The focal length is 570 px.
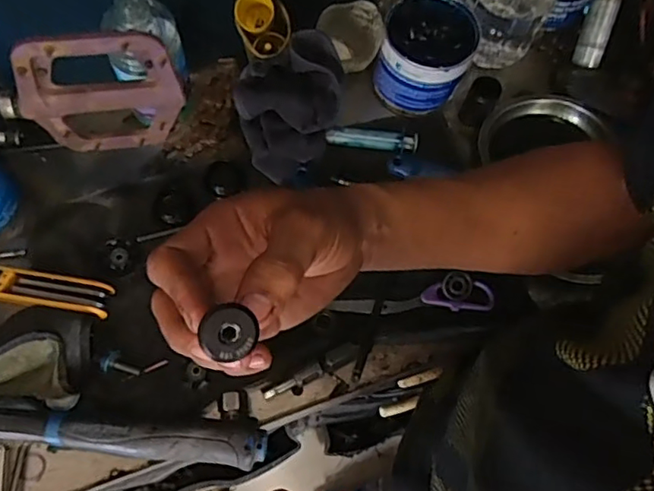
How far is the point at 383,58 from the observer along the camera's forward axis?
2.036 ft

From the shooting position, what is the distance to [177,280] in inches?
10.38

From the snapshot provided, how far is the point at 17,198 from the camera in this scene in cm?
60.9

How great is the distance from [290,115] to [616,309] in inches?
13.90

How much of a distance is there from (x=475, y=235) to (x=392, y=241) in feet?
0.21

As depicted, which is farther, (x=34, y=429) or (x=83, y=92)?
(x=34, y=429)

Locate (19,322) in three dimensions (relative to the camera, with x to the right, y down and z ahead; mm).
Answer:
(-294, 74, 535)

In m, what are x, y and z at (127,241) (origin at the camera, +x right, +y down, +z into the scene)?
(-0.212, -0.004, 0.596)

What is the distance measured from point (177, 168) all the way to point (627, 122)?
50.3cm

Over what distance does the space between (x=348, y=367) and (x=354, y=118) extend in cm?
29.8

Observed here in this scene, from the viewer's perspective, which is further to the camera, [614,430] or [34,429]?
[34,429]

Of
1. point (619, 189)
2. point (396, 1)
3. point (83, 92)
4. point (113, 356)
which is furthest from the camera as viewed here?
point (396, 1)

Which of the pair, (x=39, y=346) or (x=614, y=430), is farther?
(x=39, y=346)

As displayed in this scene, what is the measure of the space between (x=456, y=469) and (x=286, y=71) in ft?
1.36

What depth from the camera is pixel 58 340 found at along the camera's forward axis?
1.714 ft

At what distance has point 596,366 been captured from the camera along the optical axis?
299 mm

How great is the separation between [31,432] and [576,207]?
18.82 inches

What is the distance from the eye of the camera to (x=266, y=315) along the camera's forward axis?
0.879ft

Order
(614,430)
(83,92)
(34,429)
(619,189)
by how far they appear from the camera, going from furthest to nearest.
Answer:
(34,429) → (619,189) → (83,92) → (614,430)

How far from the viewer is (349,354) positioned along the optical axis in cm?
55.5

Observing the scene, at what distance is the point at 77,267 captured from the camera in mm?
583

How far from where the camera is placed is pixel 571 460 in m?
0.29

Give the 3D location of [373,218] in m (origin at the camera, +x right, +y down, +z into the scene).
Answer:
(0.028, -0.017, 0.352)
